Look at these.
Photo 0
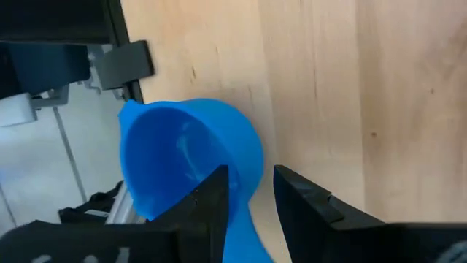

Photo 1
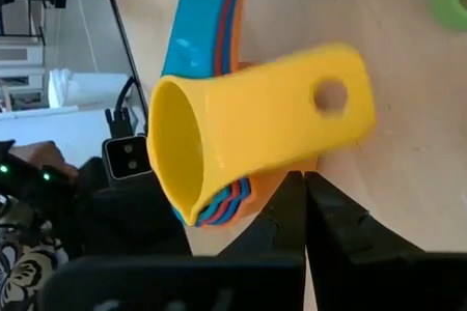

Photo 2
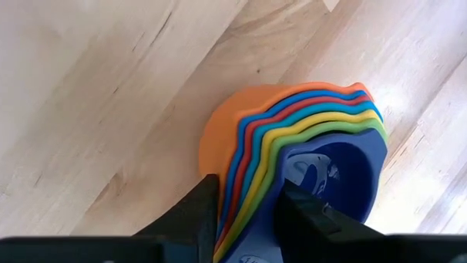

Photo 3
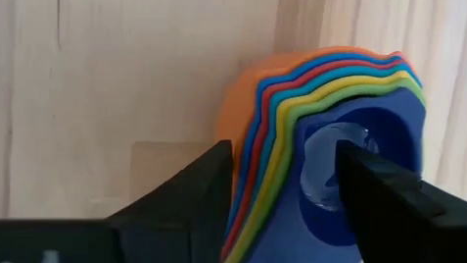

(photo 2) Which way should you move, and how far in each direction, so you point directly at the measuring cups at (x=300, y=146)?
0.6 inches right, then 0.9 inches up
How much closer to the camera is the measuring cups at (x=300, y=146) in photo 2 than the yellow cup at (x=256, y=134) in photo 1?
1.2 inches
